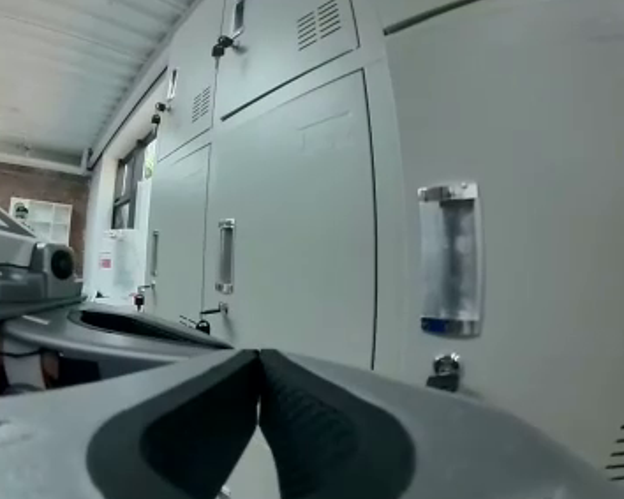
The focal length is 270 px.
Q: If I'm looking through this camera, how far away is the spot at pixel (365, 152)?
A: approximately 25.3 cm
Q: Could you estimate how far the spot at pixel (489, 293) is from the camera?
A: approximately 19.1 cm
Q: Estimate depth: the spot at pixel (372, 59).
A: approximately 24.4 cm
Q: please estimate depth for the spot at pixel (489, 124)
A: approximately 18.7 cm
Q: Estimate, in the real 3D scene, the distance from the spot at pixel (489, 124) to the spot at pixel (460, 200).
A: approximately 6.6 cm
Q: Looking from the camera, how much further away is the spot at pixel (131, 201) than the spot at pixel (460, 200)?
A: approximately 265.9 cm
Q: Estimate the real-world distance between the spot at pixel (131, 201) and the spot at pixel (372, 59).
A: approximately 354.5 cm
